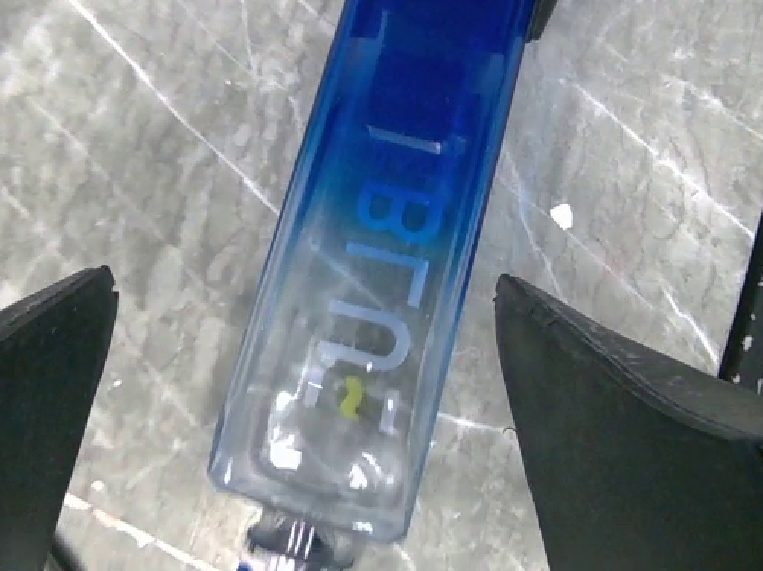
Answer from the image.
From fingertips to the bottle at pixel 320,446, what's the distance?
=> 5.0 cm.
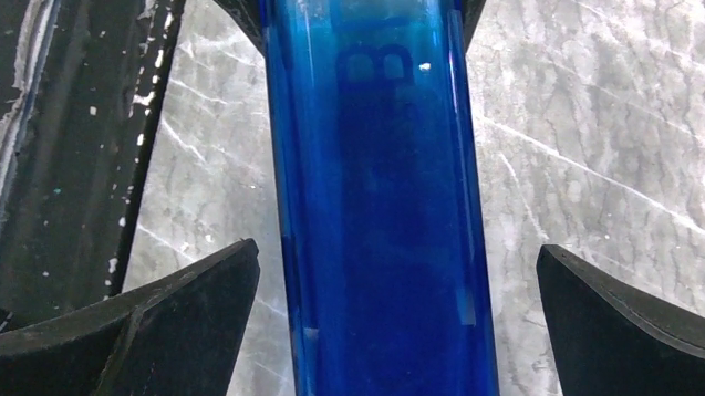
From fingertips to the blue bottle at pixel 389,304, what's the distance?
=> 2.6 cm.
